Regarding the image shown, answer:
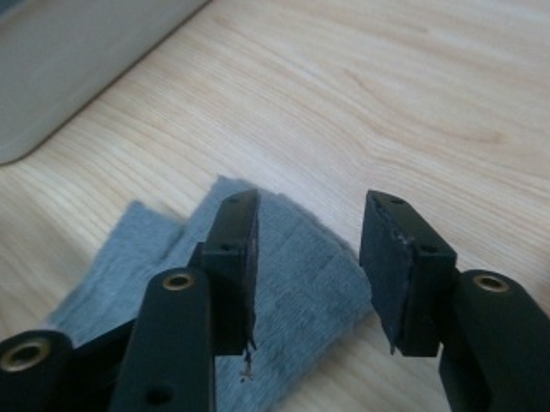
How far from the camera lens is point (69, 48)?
221mm

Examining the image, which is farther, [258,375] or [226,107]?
[226,107]

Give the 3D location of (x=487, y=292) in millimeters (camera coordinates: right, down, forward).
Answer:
(39, 16, 68)

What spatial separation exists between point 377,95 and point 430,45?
0.178 ft

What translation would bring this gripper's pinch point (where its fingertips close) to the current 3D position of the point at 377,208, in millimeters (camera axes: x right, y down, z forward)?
(18, -8, -16)

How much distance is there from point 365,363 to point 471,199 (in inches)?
3.66

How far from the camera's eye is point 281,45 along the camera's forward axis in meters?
0.255

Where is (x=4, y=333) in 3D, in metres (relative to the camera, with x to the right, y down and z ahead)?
(-0.132, 0.062, 0.179)

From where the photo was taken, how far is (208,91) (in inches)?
9.52

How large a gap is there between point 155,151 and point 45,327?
0.109m

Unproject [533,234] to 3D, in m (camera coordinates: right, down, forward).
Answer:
(0.116, 0.013, 0.167)

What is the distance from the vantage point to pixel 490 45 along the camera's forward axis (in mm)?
228

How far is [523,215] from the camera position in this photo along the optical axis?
6.76 inches

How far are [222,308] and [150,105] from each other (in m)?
0.203

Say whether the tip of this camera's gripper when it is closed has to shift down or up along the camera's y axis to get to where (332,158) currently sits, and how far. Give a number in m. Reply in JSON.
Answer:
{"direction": "up", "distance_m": 0.034}

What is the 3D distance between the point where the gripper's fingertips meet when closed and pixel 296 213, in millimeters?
67

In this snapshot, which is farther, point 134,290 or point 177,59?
point 177,59

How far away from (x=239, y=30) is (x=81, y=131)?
0.429ft

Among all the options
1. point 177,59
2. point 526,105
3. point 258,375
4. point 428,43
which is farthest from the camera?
point 177,59

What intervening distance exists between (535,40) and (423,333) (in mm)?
232

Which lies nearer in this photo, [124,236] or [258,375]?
[258,375]

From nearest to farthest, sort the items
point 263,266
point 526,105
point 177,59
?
point 263,266 < point 526,105 < point 177,59

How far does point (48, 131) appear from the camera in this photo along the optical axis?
9.30 inches

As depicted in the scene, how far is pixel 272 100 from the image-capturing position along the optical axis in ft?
0.756

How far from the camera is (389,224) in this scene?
0.285 feet

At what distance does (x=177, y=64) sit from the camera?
260mm

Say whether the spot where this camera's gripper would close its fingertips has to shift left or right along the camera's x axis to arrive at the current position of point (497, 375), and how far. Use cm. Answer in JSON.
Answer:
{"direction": "right", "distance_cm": 2.2}
